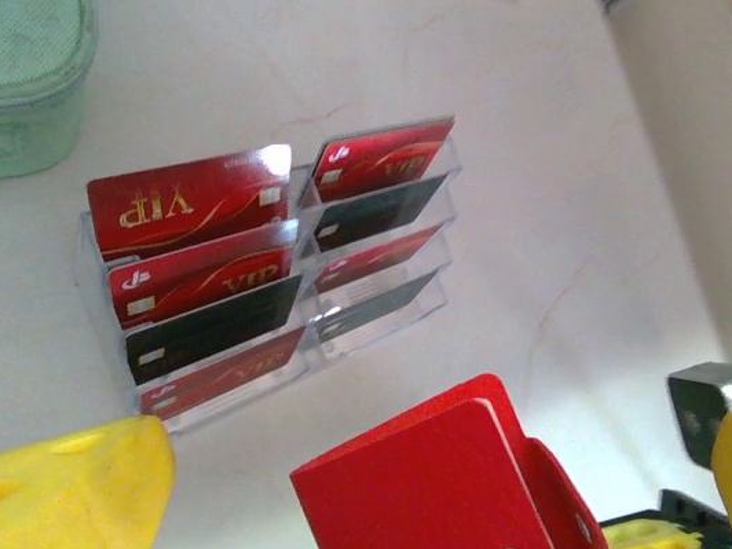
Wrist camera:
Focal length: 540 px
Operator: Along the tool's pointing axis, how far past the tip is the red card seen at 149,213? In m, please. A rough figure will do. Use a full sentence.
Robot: The axial distance from the jaws to the red card seen at 149,213 is 0.14 m.
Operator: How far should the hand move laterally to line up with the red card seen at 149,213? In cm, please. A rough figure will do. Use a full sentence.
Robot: The off-center distance of the red card seen at 149,213 from the gripper centerline is 12 cm to the left.
